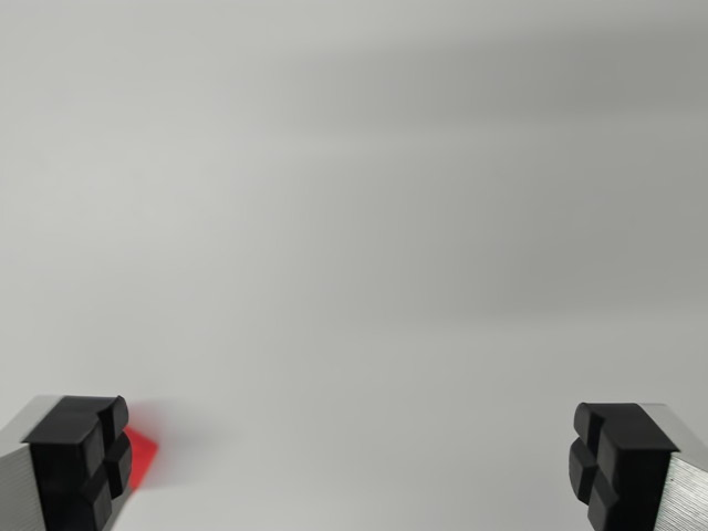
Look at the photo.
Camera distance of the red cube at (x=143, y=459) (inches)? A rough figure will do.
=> Approx. 17 inches.
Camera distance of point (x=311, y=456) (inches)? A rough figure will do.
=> Approx. 18 inches.
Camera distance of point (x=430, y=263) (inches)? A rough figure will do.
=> Approx. 16 inches.
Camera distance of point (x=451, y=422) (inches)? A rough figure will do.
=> Approx. 18 inches.
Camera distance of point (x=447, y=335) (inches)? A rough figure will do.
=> Approx. 17 inches.
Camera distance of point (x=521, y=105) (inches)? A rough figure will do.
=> Approx. 15 inches.
